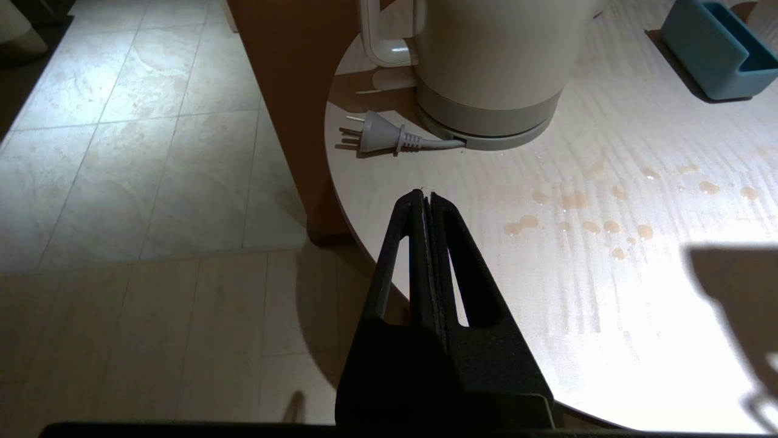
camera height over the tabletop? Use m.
The camera is at 0.283 m.
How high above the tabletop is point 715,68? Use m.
It's 0.029 m up.
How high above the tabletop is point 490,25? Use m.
It's 0.119 m up.
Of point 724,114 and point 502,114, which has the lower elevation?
It's point 724,114.
